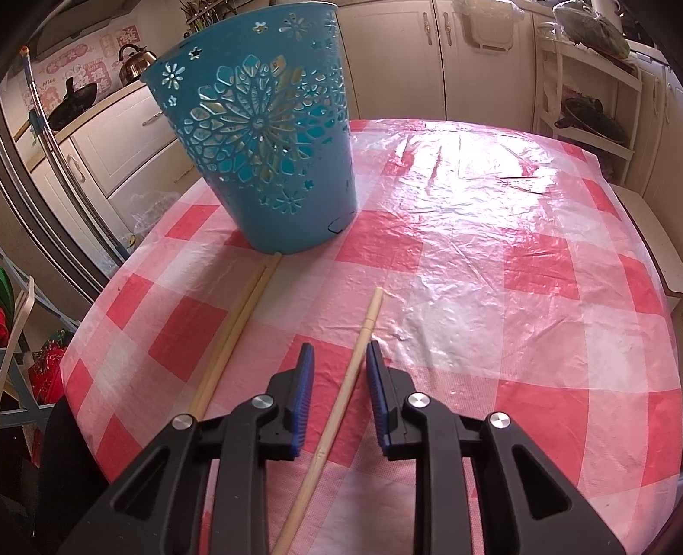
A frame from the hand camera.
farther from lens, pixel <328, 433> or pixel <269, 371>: Pixel <269, 371>
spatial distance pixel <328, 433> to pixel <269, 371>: 4.8 cm
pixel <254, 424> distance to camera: 6.5 cm
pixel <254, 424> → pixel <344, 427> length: 5.7 cm
